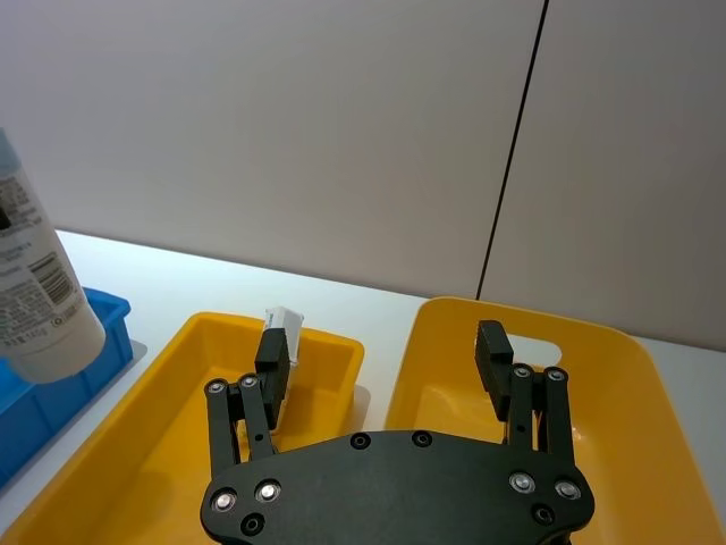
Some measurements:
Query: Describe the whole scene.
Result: A black two-fingered gripper reaches over a white surface holding two yellow containers and a blue bin. A white item stands in the left yellow container, and a white bottle with a printed label is at the left edge. A plain pale wall with a thin dark line running down it is behind them.
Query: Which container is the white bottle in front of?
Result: The blue bin
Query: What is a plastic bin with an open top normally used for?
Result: It is used for holding, sorting or carrying things.
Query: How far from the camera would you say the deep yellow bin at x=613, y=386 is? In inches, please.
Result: 16.0 in
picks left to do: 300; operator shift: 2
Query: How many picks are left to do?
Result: 300 picks
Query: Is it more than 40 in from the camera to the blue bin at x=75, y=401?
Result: no
